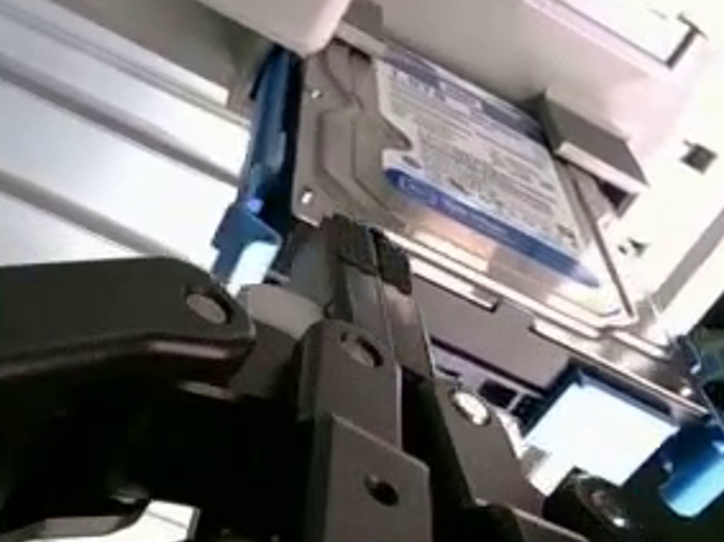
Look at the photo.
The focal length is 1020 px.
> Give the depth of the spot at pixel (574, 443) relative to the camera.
21.8 centimetres.
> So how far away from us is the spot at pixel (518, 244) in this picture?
23.8 centimetres.
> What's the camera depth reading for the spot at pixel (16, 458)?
9.9 centimetres.
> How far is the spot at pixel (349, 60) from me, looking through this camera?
28.6 centimetres.
